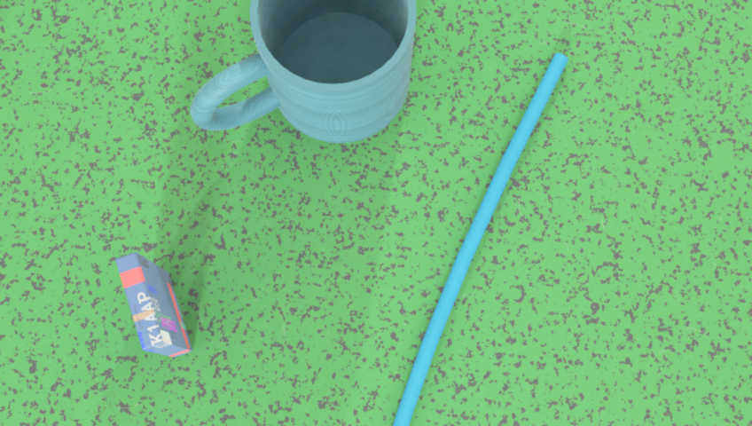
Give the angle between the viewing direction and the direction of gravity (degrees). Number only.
11
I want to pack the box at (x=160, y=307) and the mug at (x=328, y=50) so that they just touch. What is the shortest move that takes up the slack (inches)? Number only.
2.4
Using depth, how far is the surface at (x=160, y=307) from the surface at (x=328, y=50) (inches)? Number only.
5.8
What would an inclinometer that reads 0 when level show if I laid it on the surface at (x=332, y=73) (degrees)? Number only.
0
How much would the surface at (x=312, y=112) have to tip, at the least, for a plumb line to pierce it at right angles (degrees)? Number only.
90
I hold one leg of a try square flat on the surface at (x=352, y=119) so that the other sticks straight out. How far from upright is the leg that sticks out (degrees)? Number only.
90
